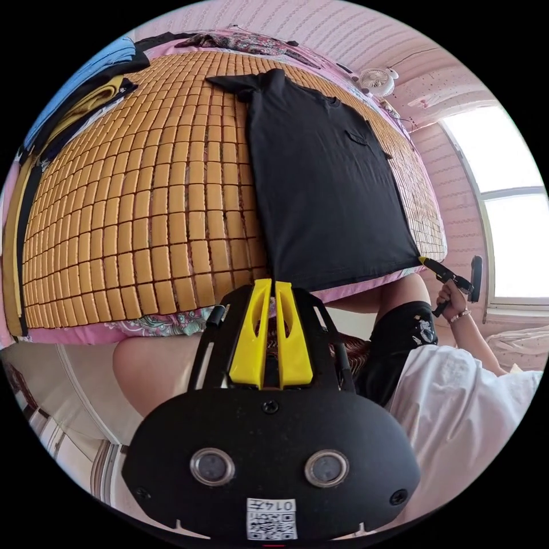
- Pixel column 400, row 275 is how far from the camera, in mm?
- Maybe 438 mm.
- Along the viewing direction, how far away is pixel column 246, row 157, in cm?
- I'd say 21.2 cm.
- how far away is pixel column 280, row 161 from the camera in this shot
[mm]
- 230 mm, roughly.
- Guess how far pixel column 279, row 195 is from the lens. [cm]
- The depth is 22.9 cm.
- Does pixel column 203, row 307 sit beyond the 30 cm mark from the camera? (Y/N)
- N
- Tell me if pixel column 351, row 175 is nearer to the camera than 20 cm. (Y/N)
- N
